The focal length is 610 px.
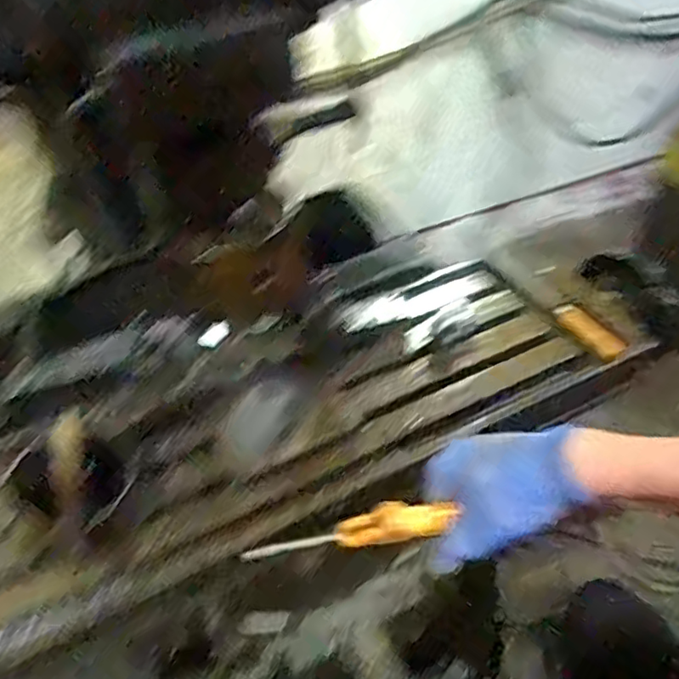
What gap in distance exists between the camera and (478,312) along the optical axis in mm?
684

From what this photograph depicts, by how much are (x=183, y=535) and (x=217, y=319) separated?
212mm

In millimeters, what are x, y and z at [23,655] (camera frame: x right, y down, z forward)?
(-247, 247, 477)

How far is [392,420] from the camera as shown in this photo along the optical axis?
1.951 ft

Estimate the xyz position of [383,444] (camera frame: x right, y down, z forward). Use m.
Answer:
(0.042, 0.099, 0.576)

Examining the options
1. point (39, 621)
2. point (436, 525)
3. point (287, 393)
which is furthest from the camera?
point (287, 393)

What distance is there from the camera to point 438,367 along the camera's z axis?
656mm

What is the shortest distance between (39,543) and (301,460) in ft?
0.799

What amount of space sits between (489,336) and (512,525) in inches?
12.85

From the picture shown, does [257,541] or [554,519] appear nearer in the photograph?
[554,519]

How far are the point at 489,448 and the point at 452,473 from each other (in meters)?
0.029

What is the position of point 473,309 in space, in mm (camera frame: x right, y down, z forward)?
(151, -33, 689)

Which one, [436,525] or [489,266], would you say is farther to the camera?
[489,266]

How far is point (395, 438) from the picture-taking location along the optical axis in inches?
22.93

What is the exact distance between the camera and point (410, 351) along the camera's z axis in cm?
66.3

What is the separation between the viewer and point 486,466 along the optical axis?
396mm

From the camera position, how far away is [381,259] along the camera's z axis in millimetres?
823

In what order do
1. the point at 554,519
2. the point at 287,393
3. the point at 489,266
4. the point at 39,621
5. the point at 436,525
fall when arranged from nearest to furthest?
the point at 554,519 → the point at 436,525 → the point at 39,621 → the point at 287,393 → the point at 489,266

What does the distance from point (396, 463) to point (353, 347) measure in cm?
14.3

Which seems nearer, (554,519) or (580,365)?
(554,519)

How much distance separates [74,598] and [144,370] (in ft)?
0.670

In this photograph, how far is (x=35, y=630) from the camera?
491 millimetres

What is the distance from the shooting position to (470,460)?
1.324ft
